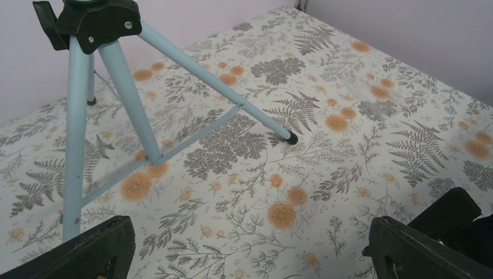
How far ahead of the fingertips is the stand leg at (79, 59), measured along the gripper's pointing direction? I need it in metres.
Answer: Approximately 0.120 m.
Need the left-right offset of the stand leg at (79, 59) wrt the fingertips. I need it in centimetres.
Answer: Left by 12.9 cm.
